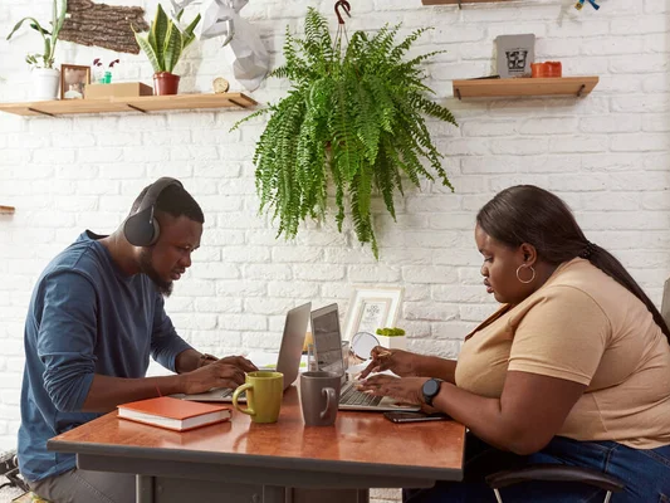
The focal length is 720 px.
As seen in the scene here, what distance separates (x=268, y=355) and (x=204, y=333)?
882 millimetres

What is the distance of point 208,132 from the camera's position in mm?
3104

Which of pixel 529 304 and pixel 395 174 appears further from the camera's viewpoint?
pixel 395 174

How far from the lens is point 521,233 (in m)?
1.65

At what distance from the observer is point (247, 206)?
3.07 m

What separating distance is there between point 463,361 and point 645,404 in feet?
1.31

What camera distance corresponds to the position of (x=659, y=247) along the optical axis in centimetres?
272

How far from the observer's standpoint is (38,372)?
1.75 metres

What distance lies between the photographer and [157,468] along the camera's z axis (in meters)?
1.28

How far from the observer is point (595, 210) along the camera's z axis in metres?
2.76

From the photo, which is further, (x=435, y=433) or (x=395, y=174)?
(x=395, y=174)

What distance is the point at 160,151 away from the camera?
315 cm

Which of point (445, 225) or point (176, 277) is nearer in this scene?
point (176, 277)

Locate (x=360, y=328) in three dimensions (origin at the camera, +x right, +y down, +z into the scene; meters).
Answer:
(0.09, 0.29, 2.72)

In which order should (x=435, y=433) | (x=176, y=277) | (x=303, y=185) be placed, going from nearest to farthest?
1. (x=435, y=433)
2. (x=176, y=277)
3. (x=303, y=185)

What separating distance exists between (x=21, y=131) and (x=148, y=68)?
2.21 ft

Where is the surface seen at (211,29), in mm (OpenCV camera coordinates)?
(-474, -853, 2762)

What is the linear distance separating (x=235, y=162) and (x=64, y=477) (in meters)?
1.69

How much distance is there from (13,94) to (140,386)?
2.20 meters

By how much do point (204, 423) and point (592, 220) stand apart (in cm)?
189

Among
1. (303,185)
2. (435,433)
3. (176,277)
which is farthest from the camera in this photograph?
(303,185)

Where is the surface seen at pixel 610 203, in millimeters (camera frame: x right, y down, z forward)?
(1047, -184, 2750)

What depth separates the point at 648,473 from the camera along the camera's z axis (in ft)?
5.01
